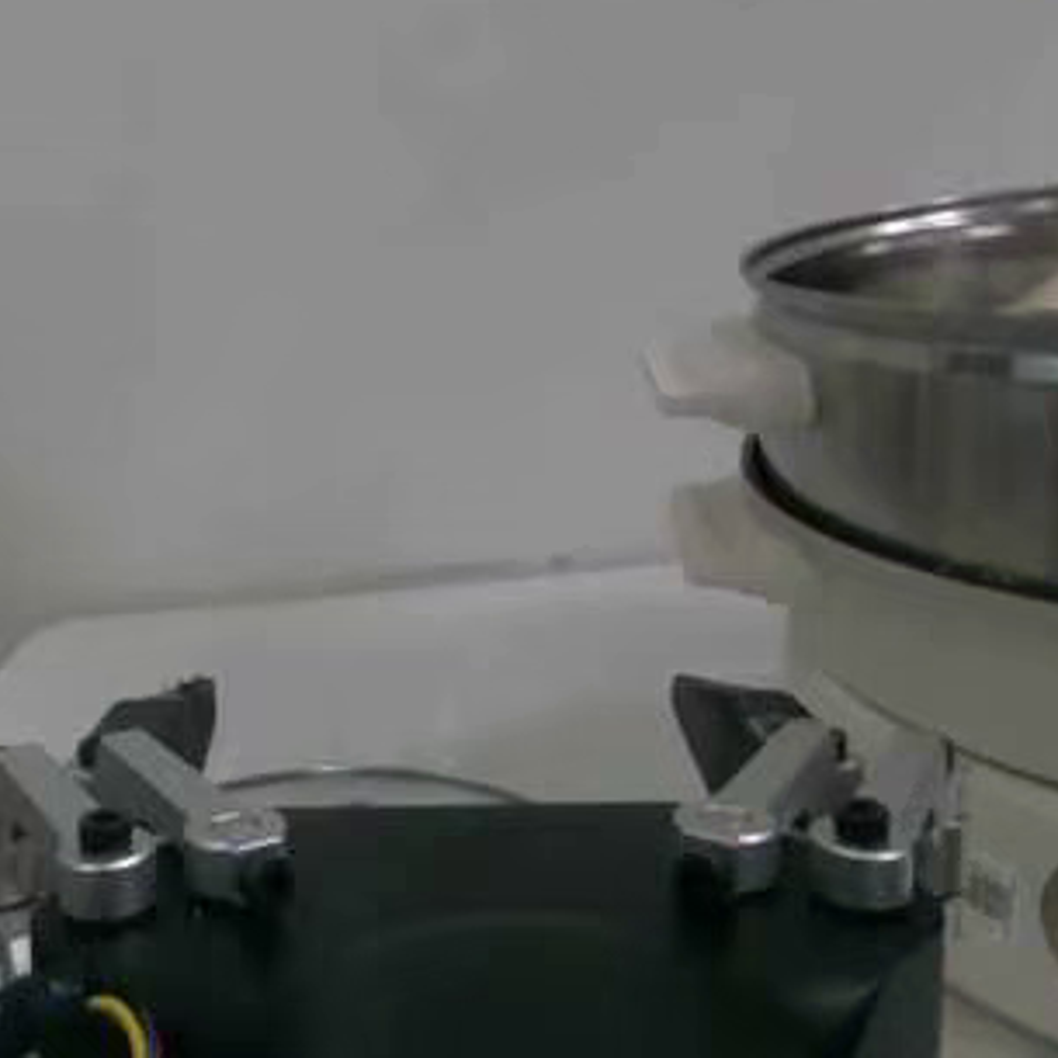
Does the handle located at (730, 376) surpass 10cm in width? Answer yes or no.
No.
